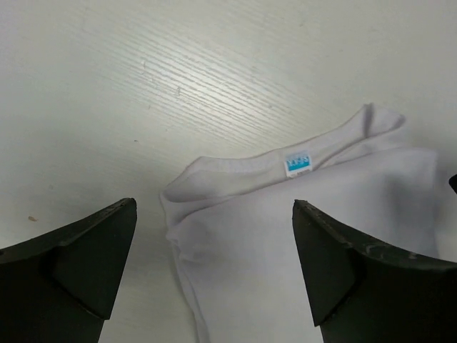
### Lateral shift needed to align the end effector with the white t-shirt @ <227, 207> in mm? Format: JSON Positive means right.
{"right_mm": 9}

### Estimate how much forward motion is left before the fingertips draw level with the white t-shirt @ <227, 207>. Answer in mm. Format: JSON
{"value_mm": 54}

